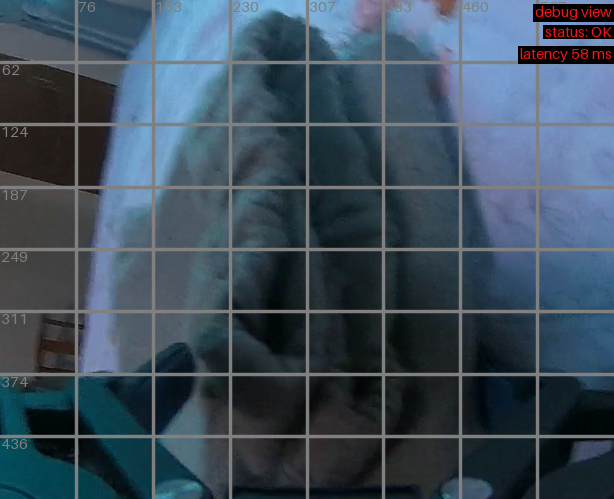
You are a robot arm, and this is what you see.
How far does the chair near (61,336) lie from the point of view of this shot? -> approximately 2.25 metres
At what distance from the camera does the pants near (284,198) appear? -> approximately 0.12 metres
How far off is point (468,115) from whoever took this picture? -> approximately 0.14 metres
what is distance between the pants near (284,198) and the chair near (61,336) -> approximately 2.51 metres
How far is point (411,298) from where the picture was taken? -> approximately 0.12 metres
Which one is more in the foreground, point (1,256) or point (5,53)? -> point (5,53)
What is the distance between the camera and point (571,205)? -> approximately 0.11 metres
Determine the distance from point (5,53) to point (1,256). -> approximately 1.11 metres
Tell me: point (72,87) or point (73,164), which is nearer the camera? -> point (72,87)
